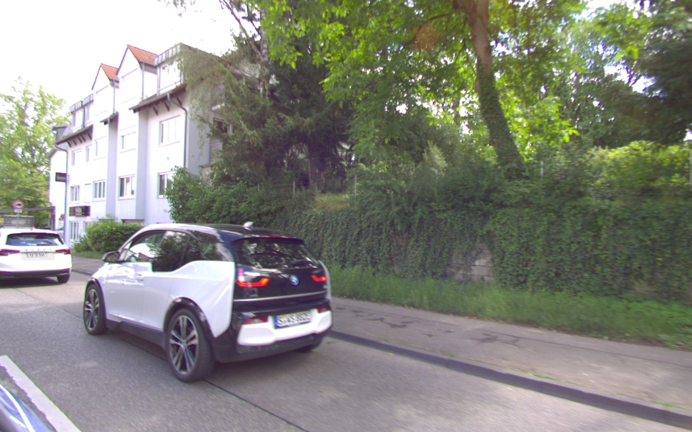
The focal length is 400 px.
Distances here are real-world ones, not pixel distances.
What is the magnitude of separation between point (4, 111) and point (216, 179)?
52.5 m

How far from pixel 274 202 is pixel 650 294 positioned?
375 inches

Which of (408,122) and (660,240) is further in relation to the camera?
(408,122)

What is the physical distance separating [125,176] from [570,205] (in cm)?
2216

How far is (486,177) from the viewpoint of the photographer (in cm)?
902

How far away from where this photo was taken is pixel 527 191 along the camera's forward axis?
844cm

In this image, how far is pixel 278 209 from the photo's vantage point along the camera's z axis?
42.3 ft

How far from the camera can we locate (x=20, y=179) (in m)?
47.1

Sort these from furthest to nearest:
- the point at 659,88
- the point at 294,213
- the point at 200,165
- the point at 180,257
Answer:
the point at 200,165, the point at 180,257, the point at 294,213, the point at 659,88

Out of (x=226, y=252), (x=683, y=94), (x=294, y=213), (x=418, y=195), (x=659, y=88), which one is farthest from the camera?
(x=294, y=213)

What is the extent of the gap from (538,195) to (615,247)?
5.31 ft

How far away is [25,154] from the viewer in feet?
168

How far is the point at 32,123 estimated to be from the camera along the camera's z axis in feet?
176

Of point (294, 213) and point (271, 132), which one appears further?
point (294, 213)

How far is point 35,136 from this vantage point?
158 feet

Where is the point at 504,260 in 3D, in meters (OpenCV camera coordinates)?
(3.30, 0.91, 8.38)

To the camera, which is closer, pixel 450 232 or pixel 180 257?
pixel 450 232

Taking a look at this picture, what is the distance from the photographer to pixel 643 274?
7.08 m

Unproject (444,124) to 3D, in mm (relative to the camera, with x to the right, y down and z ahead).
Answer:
(4722, -4275, 19286)

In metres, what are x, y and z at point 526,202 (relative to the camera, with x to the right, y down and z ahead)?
(3.74, -0.27, 8.35)

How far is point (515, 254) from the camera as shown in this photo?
8.23 metres

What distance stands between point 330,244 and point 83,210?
72.7 feet

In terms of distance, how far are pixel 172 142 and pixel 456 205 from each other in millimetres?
15510
